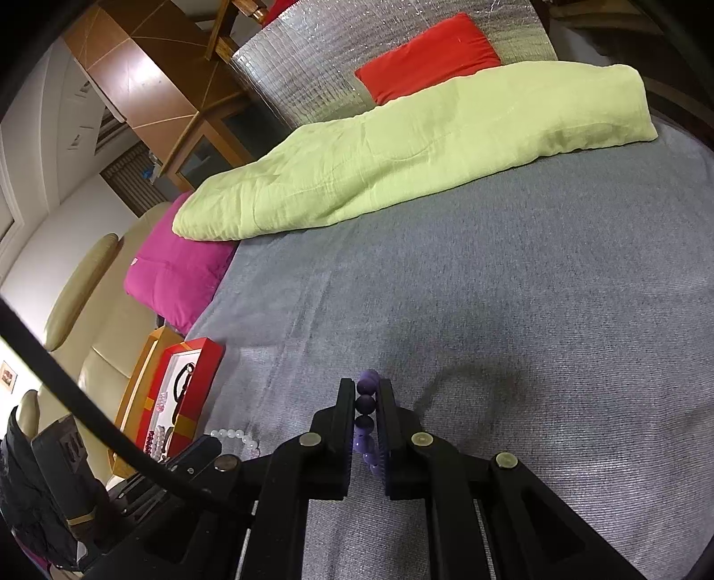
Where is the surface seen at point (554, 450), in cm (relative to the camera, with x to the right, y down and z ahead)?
(9.6, 6.8, 9.9)

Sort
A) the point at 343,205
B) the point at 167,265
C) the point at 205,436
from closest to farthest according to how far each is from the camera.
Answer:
the point at 205,436 → the point at 343,205 → the point at 167,265

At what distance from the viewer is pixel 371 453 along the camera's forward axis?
0.130 metres

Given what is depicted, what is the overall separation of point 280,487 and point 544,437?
0.126 meters

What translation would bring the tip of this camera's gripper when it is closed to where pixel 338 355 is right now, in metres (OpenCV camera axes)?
(-0.021, -0.002, 0.099)

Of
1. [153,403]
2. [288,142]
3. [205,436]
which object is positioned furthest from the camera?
[288,142]

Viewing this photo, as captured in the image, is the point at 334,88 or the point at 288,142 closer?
the point at 288,142

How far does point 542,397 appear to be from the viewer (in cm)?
12.0

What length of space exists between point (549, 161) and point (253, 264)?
50.2 centimetres

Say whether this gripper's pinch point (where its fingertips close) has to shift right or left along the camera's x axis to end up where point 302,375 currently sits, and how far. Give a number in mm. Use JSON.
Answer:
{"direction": "left", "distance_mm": 55}

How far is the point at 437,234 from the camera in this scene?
251 mm

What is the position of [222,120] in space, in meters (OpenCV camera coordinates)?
(-0.491, -0.680, 0.690)

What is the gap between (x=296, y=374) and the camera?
247mm

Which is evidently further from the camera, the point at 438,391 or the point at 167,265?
the point at 167,265

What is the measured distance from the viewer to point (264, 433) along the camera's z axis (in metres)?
0.220

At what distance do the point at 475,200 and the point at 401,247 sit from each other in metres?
0.095

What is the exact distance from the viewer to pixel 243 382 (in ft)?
0.943

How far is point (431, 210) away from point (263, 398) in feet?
0.874

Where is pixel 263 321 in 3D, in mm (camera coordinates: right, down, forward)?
(-130, 10, 344)

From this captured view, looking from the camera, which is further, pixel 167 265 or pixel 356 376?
pixel 167 265

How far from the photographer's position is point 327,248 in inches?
14.11

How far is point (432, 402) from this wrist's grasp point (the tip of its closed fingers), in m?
0.053

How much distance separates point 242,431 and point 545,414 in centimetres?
25.5

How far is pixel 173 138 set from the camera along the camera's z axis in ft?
2.329

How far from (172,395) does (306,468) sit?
18.47 inches

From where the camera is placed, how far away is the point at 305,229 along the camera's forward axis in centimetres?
45.3

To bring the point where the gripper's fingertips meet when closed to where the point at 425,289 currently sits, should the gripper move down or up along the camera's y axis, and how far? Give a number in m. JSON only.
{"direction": "up", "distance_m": 0.057}
